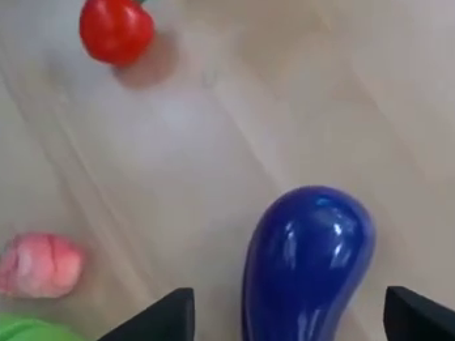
Is a leftward sweep from the image centre the one that risks meeting the purple-blue eggplant?
[A] no
[B] yes
A
If the red tomato near (x=118, y=29) tows the purple-blue eggplant behind it, which way is the pair heading in the image, left or right?
[A] left
[B] right
A
